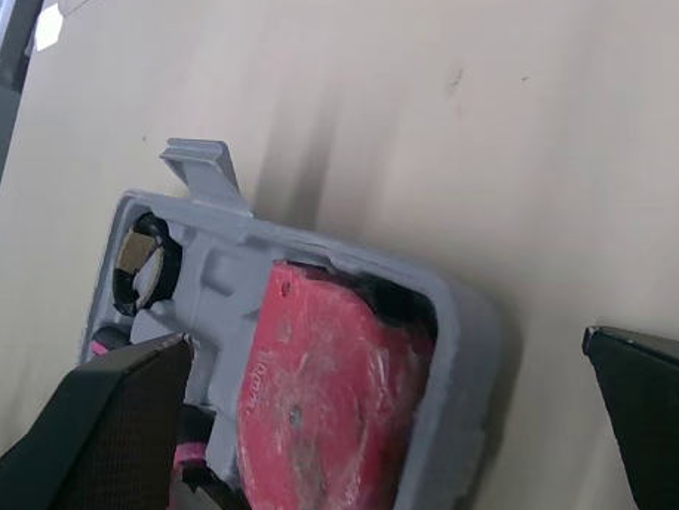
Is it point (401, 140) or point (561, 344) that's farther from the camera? point (401, 140)
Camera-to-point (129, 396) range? 72 mm
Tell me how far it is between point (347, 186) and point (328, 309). 56 mm
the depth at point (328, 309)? 118 mm
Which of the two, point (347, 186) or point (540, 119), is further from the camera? point (347, 186)
